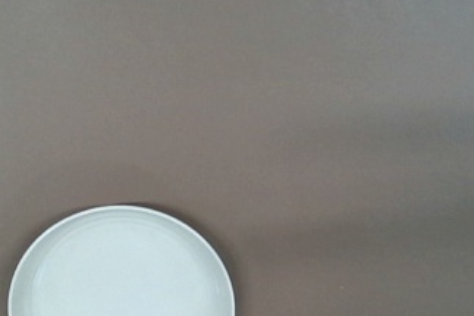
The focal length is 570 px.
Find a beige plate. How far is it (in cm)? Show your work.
Location: (122, 309)
Endpoints: (8, 309), (235, 309)
Apparent span = 235 - 8 = 227 px
Physical span ~ 19.9 cm
Distance = focal length * physical span / apparent span = 570 * 19.9 / 227 = 50.0 cm
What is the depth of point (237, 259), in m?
0.51
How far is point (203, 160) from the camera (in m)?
0.48
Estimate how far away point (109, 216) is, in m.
0.48
